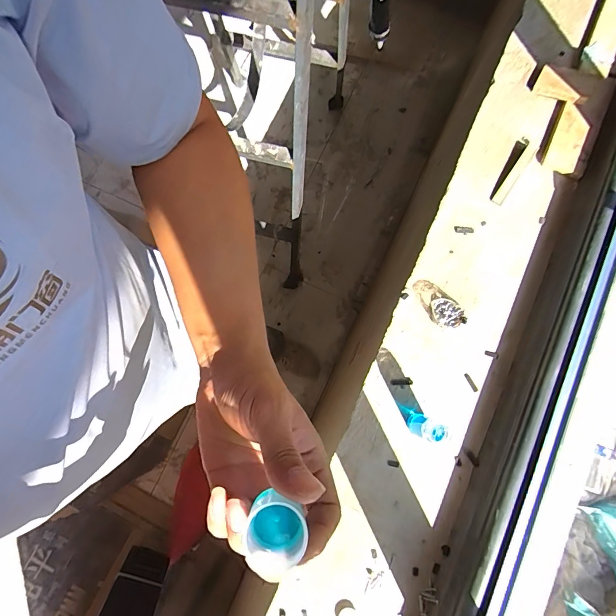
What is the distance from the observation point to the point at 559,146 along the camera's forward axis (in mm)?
669

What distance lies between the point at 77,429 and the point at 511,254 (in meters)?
0.666

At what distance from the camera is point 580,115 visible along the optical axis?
67.1cm

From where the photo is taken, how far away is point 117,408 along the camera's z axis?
292 millimetres

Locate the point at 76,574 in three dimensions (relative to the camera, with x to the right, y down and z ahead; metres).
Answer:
(-0.789, 0.906, 1.244)

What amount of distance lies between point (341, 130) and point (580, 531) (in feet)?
5.699

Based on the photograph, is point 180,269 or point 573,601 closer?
point 180,269

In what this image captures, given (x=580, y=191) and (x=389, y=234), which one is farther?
(x=389, y=234)

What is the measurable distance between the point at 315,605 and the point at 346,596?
0.048 metres

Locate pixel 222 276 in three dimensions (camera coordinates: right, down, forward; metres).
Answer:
(-0.069, -0.026, 0.297)

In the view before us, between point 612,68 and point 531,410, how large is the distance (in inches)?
26.50

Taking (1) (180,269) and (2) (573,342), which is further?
(2) (573,342)

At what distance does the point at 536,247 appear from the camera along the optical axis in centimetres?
64.6

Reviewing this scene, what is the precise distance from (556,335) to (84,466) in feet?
2.051

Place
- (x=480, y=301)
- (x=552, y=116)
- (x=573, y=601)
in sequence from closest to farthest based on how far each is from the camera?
(x=480, y=301), (x=552, y=116), (x=573, y=601)

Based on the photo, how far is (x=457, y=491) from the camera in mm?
574

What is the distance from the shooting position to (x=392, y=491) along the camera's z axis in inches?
22.50

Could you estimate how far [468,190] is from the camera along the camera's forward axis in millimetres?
664

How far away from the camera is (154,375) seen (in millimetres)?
362

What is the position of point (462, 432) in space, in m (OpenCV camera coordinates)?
(0.249, 0.201, 0.590)

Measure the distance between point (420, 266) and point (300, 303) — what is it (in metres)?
0.794

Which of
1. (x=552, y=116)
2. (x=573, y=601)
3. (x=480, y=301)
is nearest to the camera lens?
(x=480, y=301)

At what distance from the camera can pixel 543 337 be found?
575 mm
